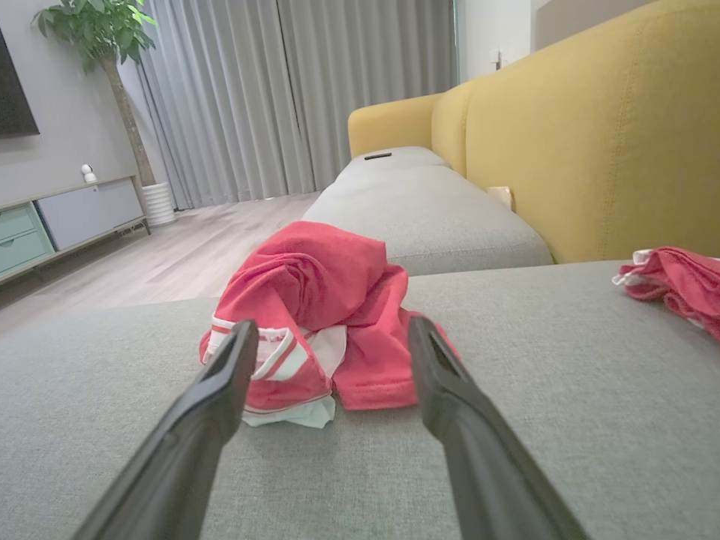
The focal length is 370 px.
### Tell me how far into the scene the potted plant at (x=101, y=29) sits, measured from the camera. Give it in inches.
107.3 in

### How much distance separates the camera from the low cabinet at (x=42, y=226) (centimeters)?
201.3 cm

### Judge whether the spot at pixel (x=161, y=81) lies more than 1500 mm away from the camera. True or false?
True

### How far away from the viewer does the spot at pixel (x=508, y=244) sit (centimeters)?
69.3 cm

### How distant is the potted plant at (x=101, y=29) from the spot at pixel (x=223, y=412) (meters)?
3.787 m

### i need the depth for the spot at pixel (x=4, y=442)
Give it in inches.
10.4 in

